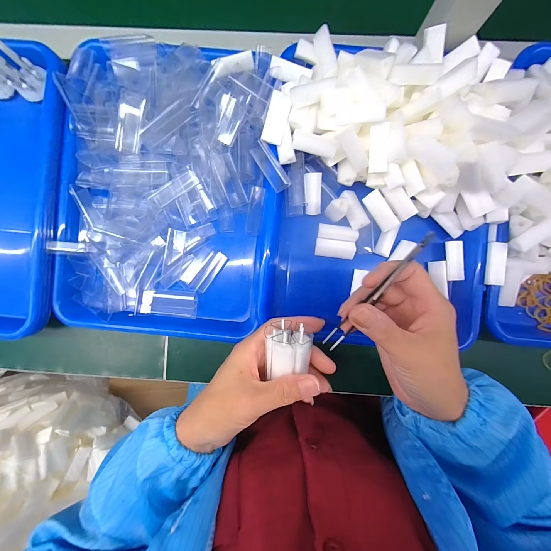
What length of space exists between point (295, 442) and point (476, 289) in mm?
252

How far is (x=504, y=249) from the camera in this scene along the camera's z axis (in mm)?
270

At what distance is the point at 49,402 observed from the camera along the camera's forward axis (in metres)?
0.424

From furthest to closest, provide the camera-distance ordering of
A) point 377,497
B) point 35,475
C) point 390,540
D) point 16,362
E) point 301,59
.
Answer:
point 35,475
point 16,362
point 301,59
point 377,497
point 390,540

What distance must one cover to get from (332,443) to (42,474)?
0.426 m

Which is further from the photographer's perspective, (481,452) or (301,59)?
(301,59)

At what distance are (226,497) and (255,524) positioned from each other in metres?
0.032

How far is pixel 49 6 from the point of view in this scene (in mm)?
1553

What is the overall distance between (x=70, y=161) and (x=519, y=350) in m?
0.592

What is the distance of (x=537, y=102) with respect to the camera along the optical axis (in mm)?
265

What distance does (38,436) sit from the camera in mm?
386

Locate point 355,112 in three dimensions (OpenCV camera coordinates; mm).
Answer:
(77, -156, 247)

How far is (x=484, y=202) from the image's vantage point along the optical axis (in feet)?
0.875

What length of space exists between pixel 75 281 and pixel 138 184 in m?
0.140

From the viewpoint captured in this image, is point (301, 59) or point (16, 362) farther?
point (16, 362)

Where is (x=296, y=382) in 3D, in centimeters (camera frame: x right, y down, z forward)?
(1.8, 9.0, 21.7)

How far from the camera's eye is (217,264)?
319 mm

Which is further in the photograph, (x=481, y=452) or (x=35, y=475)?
(x=35, y=475)

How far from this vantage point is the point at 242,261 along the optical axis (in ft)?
1.046

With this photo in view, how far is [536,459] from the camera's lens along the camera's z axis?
0.654ft

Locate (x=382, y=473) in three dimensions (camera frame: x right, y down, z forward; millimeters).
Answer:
(89, 164, 213)

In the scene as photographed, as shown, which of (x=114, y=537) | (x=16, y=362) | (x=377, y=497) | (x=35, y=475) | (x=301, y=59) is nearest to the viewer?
(x=377, y=497)

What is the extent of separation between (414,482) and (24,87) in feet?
1.795
